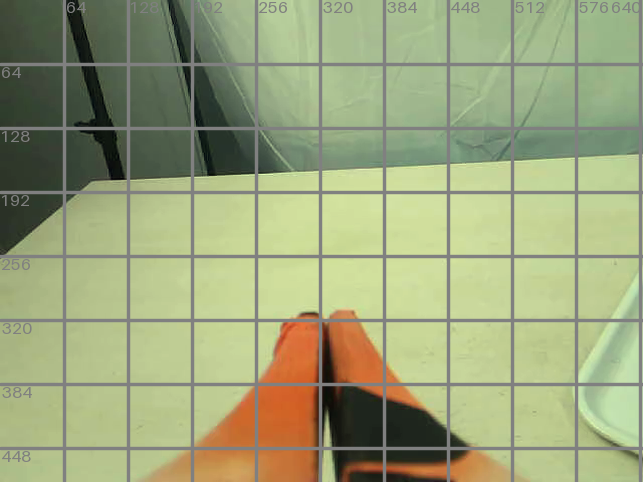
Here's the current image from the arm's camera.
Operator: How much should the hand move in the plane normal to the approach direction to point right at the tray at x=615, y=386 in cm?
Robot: Right by 20.4 cm, down by 15.9 cm.
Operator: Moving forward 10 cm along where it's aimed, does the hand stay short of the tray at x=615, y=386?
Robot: Yep.
